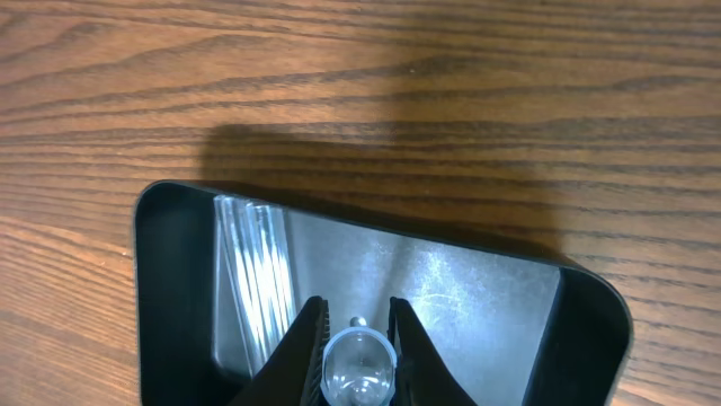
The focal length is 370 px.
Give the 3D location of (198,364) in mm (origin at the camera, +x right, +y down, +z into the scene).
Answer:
(-87, 87, 201)

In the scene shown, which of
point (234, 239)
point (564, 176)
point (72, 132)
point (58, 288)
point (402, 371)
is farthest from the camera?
point (58, 288)

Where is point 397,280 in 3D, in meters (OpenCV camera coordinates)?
(0.018, 0.035, 0.173)

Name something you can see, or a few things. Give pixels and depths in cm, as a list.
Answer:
- tray (170,305): 17.6 cm

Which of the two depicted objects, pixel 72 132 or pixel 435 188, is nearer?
pixel 435 188

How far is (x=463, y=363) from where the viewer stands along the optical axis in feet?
0.567

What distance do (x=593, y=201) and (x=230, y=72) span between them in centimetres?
17.0

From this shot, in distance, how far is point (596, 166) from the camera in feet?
0.468

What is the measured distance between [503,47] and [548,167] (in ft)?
0.165

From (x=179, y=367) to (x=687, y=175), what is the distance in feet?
0.787

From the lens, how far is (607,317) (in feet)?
0.393

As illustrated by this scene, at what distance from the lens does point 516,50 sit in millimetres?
142

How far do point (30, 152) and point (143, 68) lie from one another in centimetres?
10.3

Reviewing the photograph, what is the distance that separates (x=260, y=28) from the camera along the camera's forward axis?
16.8 cm

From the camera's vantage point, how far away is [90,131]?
20.7 centimetres

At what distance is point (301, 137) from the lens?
0.172 meters

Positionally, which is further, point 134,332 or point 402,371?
point 134,332

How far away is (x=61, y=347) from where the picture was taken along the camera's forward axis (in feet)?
0.831
